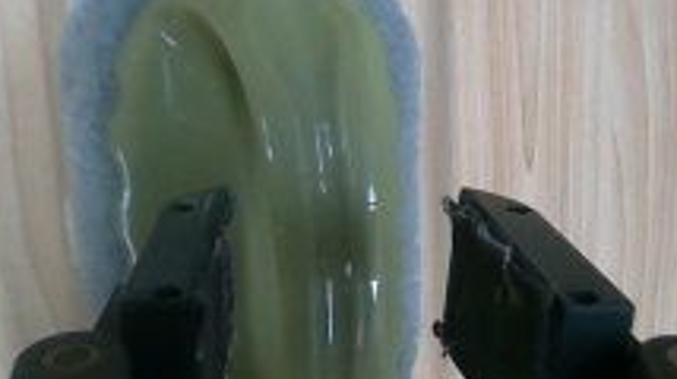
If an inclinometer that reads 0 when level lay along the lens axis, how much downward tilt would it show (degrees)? ~55 degrees
